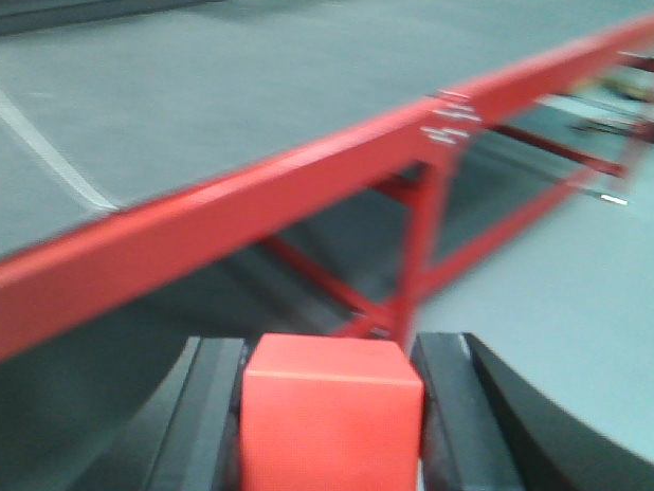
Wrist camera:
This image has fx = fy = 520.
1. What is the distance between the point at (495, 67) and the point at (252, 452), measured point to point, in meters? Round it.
Going straight from the point at (495, 67) to the point at (252, 452) covers 1.10 m.
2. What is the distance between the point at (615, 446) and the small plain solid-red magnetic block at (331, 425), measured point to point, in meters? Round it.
Going straight from the point at (615, 446) to the small plain solid-red magnetic block at (331, 425) covers 0.05 m.
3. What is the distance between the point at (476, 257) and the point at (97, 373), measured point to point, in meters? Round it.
Going straight from the point at (476, 257) to the point at (97, 373) covers 1.22 m.
